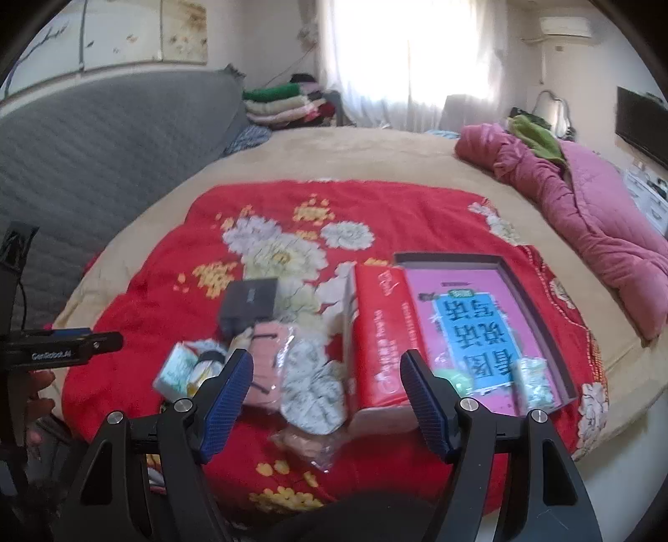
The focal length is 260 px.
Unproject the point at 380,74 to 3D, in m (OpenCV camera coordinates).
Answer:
(0.528, -2.178, 1.952)

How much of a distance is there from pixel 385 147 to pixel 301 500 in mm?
1343

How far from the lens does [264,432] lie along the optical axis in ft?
0.79

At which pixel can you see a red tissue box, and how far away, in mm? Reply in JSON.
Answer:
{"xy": [380, 325], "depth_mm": 243}

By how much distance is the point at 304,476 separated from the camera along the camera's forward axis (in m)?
0.21

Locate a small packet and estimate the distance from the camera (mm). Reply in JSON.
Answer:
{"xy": [532, 380], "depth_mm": 230}

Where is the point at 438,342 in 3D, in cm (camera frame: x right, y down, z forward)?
(14.5, 7.6, 31.7)

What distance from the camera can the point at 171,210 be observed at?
2.211 ft

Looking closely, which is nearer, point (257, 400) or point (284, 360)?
point (257, 400)

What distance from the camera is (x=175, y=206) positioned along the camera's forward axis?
2.279ft

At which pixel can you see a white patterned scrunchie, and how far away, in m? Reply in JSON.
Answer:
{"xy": [313, 383], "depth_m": 0.252}

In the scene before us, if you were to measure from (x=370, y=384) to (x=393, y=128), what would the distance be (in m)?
2.81

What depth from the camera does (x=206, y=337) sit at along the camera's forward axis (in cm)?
33.8

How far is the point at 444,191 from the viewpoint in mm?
665

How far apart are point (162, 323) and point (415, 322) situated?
36.4cm

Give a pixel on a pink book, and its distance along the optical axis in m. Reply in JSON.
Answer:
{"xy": [471, 308], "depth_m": 0.357}

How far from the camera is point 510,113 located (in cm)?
201.4

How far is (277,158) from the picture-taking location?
1004mm

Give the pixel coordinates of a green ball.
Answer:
(451, 380)

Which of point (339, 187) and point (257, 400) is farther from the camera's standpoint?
point (339, 187)

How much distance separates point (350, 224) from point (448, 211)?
252mm

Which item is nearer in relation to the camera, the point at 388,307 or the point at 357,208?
the point at 388,307

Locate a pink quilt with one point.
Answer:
(585, 208)
